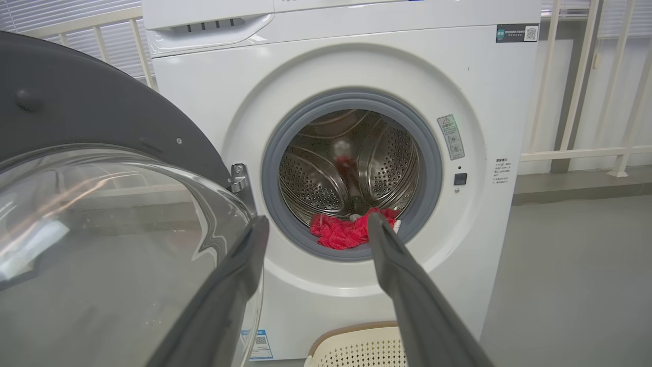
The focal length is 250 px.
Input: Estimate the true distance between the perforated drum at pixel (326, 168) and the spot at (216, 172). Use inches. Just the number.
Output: 18.2
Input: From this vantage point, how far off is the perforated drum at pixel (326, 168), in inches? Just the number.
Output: 30.5
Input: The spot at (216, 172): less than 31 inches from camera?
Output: Yes.
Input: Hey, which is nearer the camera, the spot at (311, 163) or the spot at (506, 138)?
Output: spot at (506, 138)
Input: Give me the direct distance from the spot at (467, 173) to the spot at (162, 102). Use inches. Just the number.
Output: 17.9
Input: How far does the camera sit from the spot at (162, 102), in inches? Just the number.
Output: 10.1
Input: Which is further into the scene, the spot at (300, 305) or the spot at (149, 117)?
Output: spot at (300, 305)
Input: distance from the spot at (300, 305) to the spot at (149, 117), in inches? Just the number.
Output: 17.1
